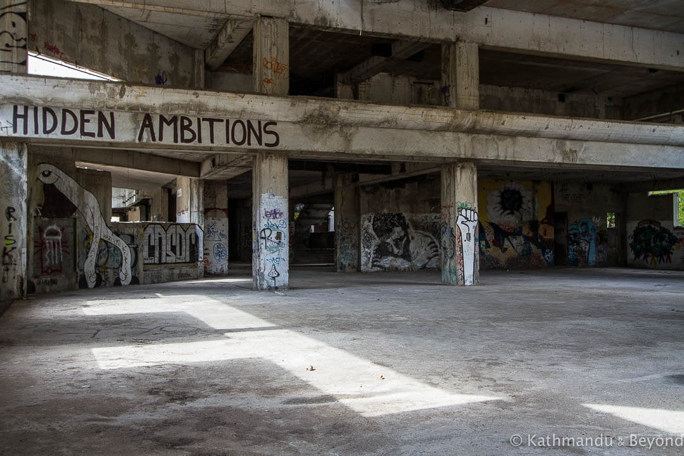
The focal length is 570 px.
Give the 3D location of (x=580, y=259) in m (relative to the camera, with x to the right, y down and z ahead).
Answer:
(11.81, 1.58, 28.08)

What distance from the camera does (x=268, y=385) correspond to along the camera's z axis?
17.5 feet

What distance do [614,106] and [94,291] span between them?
2085cm

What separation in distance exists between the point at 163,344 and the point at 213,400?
2952 mm

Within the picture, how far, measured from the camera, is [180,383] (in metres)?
5.39

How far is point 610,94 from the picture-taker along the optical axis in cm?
2316

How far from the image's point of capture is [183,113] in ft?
44.9

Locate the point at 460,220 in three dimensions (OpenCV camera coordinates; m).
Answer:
(3.47, -0.21, 16.56)

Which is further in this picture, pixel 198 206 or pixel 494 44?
pixel 198 206

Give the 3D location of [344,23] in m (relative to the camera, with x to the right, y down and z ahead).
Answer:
(0.06, -5.37, 14.88)

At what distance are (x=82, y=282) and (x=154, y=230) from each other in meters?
3.16

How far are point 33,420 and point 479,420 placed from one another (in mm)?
3313

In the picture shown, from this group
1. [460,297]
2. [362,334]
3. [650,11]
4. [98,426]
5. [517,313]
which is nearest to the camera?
[98,426]

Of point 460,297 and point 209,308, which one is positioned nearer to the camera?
point 209,308

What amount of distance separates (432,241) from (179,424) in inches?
879

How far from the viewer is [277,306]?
11648 millimetres

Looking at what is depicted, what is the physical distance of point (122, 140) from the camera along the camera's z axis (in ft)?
43.5

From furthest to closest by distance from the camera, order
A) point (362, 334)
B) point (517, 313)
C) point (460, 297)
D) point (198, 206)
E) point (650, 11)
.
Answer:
point (198, 206)
point (650, 11)
point (460, 297)
point (517, 313)
point (362, 334)

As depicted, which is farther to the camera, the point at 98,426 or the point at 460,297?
the point at 460,297

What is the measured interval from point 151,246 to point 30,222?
206 inches

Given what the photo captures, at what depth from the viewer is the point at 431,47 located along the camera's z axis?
18.0 meters

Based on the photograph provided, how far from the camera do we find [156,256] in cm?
1897

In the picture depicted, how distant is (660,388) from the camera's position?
201 inches
